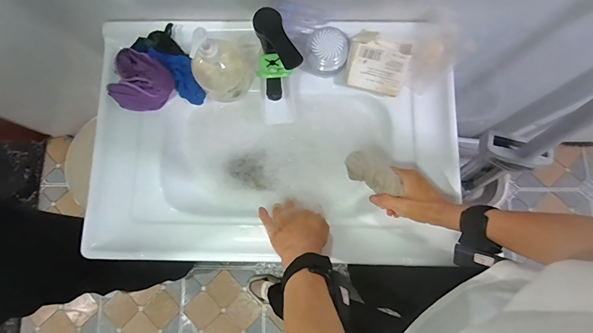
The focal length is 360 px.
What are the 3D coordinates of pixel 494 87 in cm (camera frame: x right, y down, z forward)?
(63.6, -25.3, 114.5)

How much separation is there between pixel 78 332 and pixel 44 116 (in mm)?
785

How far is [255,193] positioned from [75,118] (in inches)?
42.30

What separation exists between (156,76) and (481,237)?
0.540 metres

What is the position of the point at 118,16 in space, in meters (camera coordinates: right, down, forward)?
(-0.314, -0.265, 0.631)

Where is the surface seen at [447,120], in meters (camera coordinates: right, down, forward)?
(0.252, -0.077, 0.599)

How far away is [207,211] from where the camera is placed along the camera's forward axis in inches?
24.55

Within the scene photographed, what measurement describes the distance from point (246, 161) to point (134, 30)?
29.9 centimetres

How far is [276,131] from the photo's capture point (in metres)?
0.662

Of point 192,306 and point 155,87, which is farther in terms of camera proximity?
point 192,306

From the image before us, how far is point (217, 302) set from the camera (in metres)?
1.282

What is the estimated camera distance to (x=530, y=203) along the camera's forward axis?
131.6 cm

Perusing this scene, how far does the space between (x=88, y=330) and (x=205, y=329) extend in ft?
1.387

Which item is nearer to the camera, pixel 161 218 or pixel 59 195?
pixel 161 218

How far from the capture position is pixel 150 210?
1.973 feet

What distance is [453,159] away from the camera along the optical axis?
0.572 m

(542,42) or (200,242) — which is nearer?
(200,242)

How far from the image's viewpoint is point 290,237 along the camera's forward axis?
50.7 centimetres

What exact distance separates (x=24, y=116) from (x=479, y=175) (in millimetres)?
1514

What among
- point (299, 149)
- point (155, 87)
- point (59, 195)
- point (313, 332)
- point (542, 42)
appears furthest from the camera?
point (59, 195)

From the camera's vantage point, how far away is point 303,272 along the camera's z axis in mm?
419

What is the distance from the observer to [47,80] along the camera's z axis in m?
1.243

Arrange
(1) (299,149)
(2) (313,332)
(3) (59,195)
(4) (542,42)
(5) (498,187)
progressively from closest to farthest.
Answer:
(2) (313,332) → (1) (299,149) → (4) (542,42) → (5) (498,187) → (3) (59,195)
